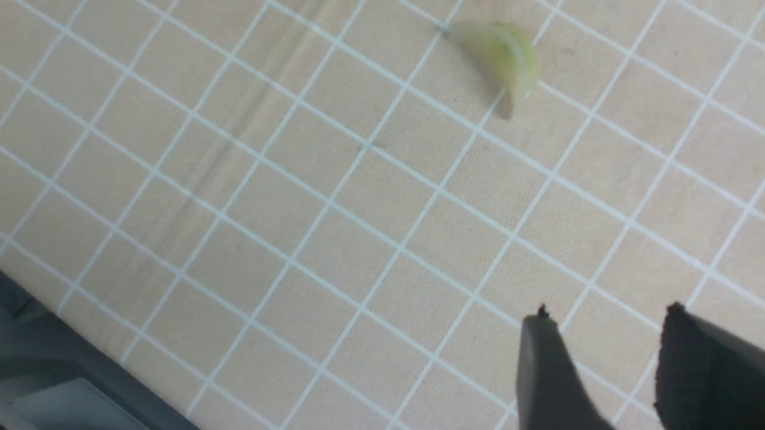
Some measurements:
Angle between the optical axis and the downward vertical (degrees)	8 deg
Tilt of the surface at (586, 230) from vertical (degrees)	90 deg
